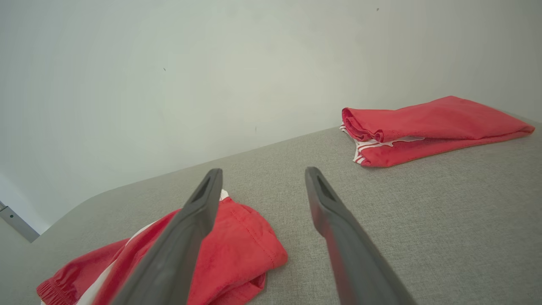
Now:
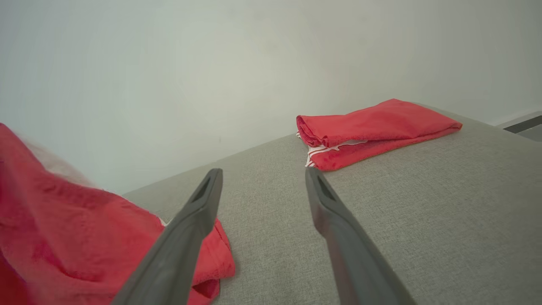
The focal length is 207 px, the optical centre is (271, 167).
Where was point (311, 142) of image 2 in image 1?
[360, 136]
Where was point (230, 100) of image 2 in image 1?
[271, 89]
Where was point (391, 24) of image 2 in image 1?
[451, 15]
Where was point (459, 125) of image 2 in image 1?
[531, 129]
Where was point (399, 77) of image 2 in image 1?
[454, 74]
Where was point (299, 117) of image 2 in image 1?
[345, 110]
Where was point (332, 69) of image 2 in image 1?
[381, 62]
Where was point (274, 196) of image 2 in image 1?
hidden
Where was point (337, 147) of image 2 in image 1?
[391, 143]
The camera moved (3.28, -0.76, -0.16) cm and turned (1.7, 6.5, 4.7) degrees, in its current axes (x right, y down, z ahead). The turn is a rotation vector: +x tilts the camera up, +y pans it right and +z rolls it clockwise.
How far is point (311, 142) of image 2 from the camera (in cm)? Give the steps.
Same point in image 1: (360, 136)
Lens distortion: small
Without the rotation = (360, 136) rotated by (-1.7, -6.5, -4.7) degrees = (331, 137)
Parallax in x = 331 - 311 = 20 px
Pixels from centre = 331 - 271 = 60 px
Depth = (focal length * move right - pixels from centre * move ahead) / parallax = (207 * 3.28 - 60 * (-0.16)) / 20 = (678.96 - (-9.6)) / 20 = 688.56 / 20 = 34.4 cm
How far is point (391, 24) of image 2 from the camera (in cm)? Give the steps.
Same point in image 1: (451, 15)
Lens distortion: too large to triangulate
Depth by eye ~ 52.0 cm
